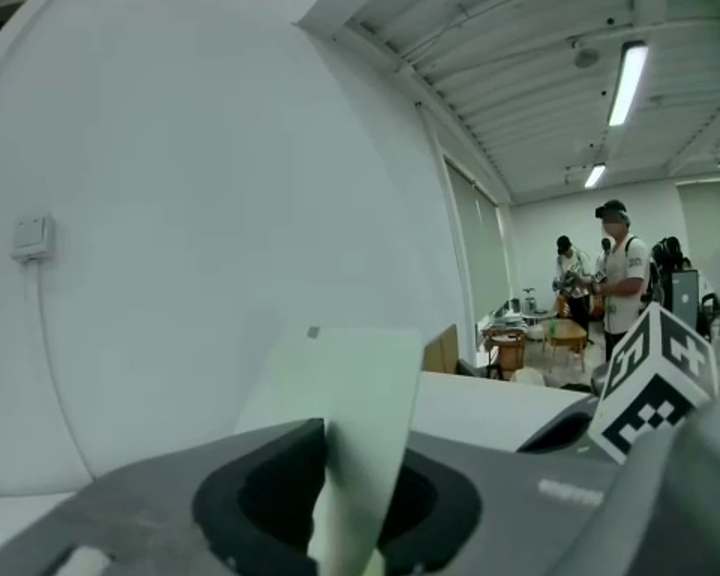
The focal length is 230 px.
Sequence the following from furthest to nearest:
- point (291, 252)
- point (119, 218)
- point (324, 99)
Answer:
1. point (324, 99)
2. point (291, 252)
3. point (119, 218)

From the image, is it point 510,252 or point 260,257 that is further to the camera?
point 510,252

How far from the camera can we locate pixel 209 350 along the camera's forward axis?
16.19 inches

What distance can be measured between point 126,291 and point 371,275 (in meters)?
0.720

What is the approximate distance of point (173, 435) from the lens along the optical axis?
31.7 centimetres

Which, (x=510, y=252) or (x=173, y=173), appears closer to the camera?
(x=173, y=173)

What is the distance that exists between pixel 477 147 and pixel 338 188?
2472 mm

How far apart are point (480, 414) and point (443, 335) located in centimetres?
77.2

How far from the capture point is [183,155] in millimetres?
403

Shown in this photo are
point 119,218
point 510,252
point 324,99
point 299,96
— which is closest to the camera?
point 119,218

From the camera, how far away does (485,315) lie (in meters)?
2.492

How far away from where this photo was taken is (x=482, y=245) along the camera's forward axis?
2.701 meters

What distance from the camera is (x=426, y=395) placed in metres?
0.543

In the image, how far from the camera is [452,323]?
1337 mm

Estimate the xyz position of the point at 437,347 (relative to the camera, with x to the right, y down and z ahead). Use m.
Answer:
(0.387, 0.288, 1.090)

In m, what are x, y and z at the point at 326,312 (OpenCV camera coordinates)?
(-0.098, 0.073, 0.656)

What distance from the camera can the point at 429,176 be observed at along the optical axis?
4.483 ft

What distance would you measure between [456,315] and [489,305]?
5.243 ft

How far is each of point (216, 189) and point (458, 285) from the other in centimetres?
142.8

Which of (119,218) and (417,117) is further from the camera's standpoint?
(417,117)

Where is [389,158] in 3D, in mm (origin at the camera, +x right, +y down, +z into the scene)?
(155, -631, 1038)

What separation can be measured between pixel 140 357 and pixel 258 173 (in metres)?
0.539

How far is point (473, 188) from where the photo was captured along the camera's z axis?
2.834 metres
